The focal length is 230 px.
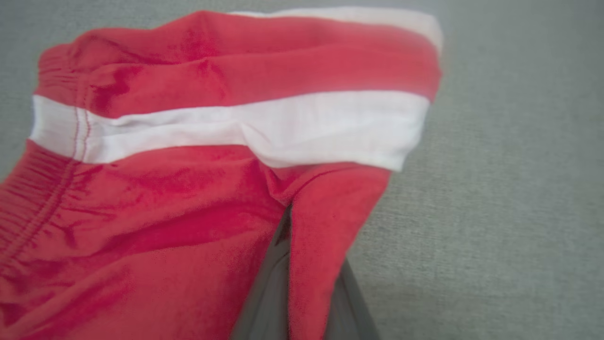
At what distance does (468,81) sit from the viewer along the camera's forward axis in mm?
125

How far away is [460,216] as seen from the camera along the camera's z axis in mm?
111

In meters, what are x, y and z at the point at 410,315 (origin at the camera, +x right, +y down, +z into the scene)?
(0.048, 0.057, 0.104)

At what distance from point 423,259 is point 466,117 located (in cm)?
7.8

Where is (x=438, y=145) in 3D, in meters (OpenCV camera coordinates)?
(0.069, -0.022, 0.118)

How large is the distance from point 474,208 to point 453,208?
0.010 metres

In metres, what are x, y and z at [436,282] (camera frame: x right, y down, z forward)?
(0.061, 0.043, 0.106)

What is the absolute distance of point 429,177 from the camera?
116 mm

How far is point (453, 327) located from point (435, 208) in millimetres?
53

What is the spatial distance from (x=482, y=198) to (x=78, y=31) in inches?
9.69

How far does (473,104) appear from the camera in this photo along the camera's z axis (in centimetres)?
12.3

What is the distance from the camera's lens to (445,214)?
112 mm

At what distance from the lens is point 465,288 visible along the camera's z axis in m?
0.104

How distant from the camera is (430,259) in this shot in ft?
0.355

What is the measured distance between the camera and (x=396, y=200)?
0.372 ft

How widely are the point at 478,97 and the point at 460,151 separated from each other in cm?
3.4

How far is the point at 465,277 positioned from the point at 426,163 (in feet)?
0.184

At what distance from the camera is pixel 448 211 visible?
0.112m
